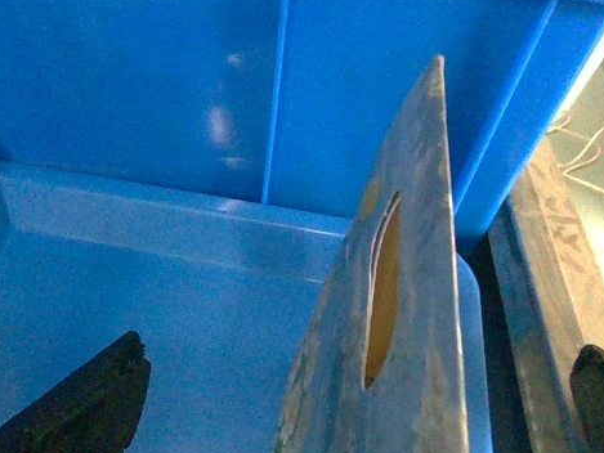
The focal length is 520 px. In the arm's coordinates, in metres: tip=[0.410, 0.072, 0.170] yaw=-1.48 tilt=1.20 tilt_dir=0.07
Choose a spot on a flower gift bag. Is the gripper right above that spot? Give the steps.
Flower gift bag: pixel (374, 391)
Going straight down, the gripper lands at: (356, 367)
Offset right in the picture: about 0.002 m
Offset up in the picture: about -0.009 m
Picture right, in the arm's axes = (cos(yaw), sin(yaw)) = (cos(-1.48), sin(-1.48)) = (0.091, -0.996)
Picture up, in the arm's axes = (-sin(yaw), cos(yaw)) = (0.996, 0.091)
Move = offset right * picture right + offset up * picture up = 0.002 * (0.091, -0.996) + (-0.009) * (0.996, 0.091) = (-0.009, -0.003) m
Goal = tip + move = (0.410, 0.072) + (-0.009, -0.003) = (0.401, 0.069) m
Distance to move = sqrt((-0.009)^2 + (-0.003)^2) = 0.009 m
Lined up (within 0.02 m)? 0.009 < 0.02, so yes
